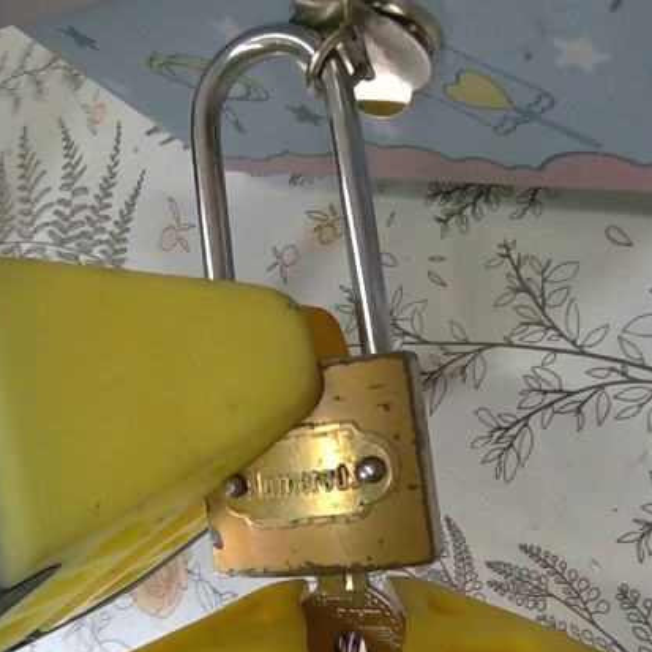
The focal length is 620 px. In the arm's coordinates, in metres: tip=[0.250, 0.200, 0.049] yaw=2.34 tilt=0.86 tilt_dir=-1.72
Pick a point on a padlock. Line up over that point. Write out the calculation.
Padlock: pixel (324, 482)
Spot straight below the gripper: (458, 586)
Offset right in the image ≈ 0.012 m, after correcting for the viewing angle (in raw pixels, the point is left of the landing spot)
Offset up in the image ≈ 0.018 m
Image right, in the arm's axes = (cos(yaw), sin(yaw)) = (cos(2.34), sin(2.34)) = (-0.696, 0.718)
Image up, in the arm's axes = (-sin(yaw), cos(yaw)) = (-0.718, -0.696)
Move = offset right * image right + offset up * image up = 0.012 * (-0.696, 0.718) + 0.018 * (-0.718, -0.696) = (-0.021, -0.004) m
Target = tip + move = (0.250, 0.200) + (-0.021, -0.004) = (0.229, 0.196) m
Length of the move = sqrt((-0.021)^2 + (-0.004)^2) = 0.021 m
Lined up before moving (within 0.02 m)? 0.021 >= 0.02, so no
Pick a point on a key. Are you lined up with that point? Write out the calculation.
Key: pixel (352, 619)
Spot straight below the gripper: (458, 586)
Offset right in the image ≈ 0.008 m, after correcting for the viewing angle (in raw pixels, the point is left of the landing spot)
Offset up in the image ≈ 0.001 m
Image right, in the arm's axes = (cos(yaw), sin(yaw)) = (cos(2.34), sin(2.34)) = (-0.696, 0.718)
Image up, in the arm's axes = (-sin(yaw), cos(yaw)) = (-0.718, -0.696)
Move = offset right * image right + offset up * image up = 0.008 * (-0.696, 0.718) + 0.001 * (-0.718, -0.696) = (-0.006, 0.005) m
Target = tip + move = (0.250, 0.200) + (-0.006, 0.005) = (0.244, 0.205) m
Length of the move = sqrt((-0.006)^2 + 0.005^2) = 0.008 m
Lined up (within 0.02 m)? 0.008 < 0.02, so yes
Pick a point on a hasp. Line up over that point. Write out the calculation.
Hasp: pixel (363, 32)
Spot straight below the gripper: (458, 586)
Offset right in the image ≈ 0.019 m, after correcting for the viewing angle (in raw pixels, the point is left of the landing spot)
Offset up in the image ≈ 0.077 m
Image right, in the arm's axes = (cos(yaw), sin(yaw)) = (cos(2.34), sin(2.34)) = (-0.696, 0.718)
Image up, in the arm's axes = (-sin(yaw), cos(yaw)) = (-0.718, -0.696)
Move = offset right * image right + offset up * image up = 0.019 * (-0.696, 0.718) + 0.077 * (-0.718, -0.696) = (-0.069, -0.040) m
Target = tip + move = (0.250, 0.200) + (-0.069, -0.040) = (0.181, 0.160) m
Length of the move = sqrt((-0.069)^2 + (-0.040)^2) = 0.080 m
Lined up before moving (within 0.02 m)? 0.080 >= 0.02, so no
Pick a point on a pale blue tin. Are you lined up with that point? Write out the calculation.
Pale blue tin: pixel (592, 63)
Spot straight below the gripper: (458, 586)
Offset right in the image ≈ 0.044 m
Offset up in the image ≈ 0.071 m
Image right, in the arm's axes = (cos(yaw), sin(yaw)) = (cos(2.34), sin(2.34)) = (-0.696, 0.718)
Image up, in the arm's axes = (-sin(yaw), cos(yaw)) = (-0.718, -0.696)
Move = offset right * image right + offset up * image up = 0.044 * (-0.696, 0.718) + 0.071 * (-0.718, -0.696) = (-0.082, -0.018) m
Target = tip + move = (0.250, 0.200) + (-0.082, -0.018) = (0.168, 0.182) m
Length of the move = sqrt((-0.082)^2 + (-0.018)^2) = 0.084 m
Lined up (within 0.02 m)? 0.084 >= 0.02, so no
